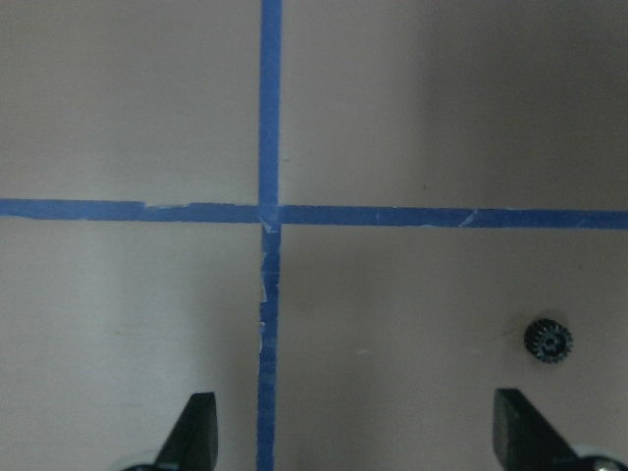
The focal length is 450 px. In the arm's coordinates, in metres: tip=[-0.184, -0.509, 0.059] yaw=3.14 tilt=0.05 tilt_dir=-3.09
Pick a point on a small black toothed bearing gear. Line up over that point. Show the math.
Small black toothed bearing gear: pixel (548, 340)
Spot straight below the gripper: (333, 327)
Offset right in the image ≈ 0.115 m
Offset up in the image ≈ -0.011 m
Image right, in the arm's axes = (cos(yaw), sin(yaw)) = (cos(3.14), sin(3.14)) = (-1.000, 0.002)
Image up, in the arm's axes = (-sin(yaw), cos(yaw)) = (-0.002, -1.000)
Move = offset right × image right + offset up × image up = 0.115 × (-1.000, 0.002) + (-0.011) × (-0.002, -1.000) = (-0.115, 0.011) m
Goal = tip + move = (-0.184, -0.509) + (-0.115, 0.011) = (-0.299, -0.498) m
Length of the move = √((-0.115)² + 0.011²) = 0.116 m
Lined up to begin with (within 0.02 m)? 0.116 ≥ 0.02, so no
